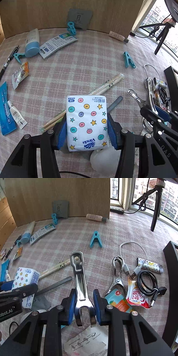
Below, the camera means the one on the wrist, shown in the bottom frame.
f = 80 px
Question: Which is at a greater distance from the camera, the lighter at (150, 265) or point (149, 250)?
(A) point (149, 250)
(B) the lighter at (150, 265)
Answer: A

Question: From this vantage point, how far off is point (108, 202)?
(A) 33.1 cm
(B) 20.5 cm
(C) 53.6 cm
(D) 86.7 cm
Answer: B

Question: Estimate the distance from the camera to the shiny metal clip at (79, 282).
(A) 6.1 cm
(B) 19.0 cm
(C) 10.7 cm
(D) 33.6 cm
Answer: C

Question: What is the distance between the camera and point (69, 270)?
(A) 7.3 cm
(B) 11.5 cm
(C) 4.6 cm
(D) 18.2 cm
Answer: D

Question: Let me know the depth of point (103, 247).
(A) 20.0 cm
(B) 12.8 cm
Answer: A

